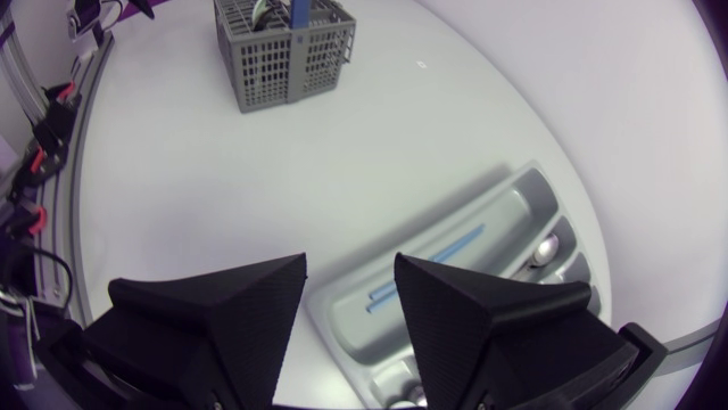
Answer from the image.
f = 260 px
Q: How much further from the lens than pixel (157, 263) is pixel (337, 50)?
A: ~8.3 cm
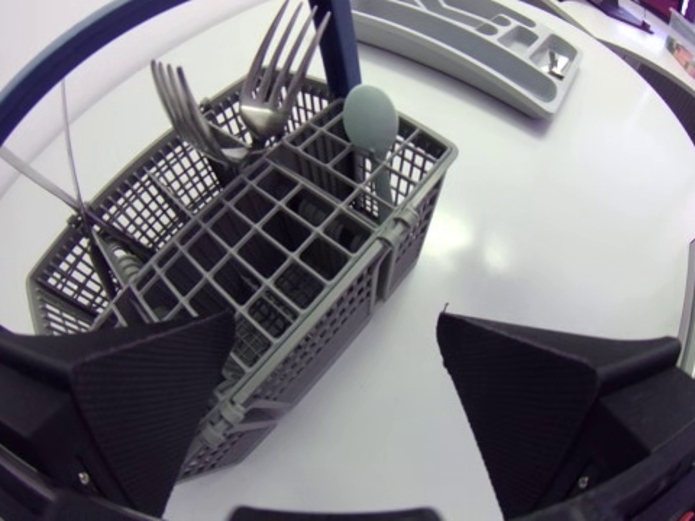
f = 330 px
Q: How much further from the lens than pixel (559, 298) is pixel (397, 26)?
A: ~10.5 cm
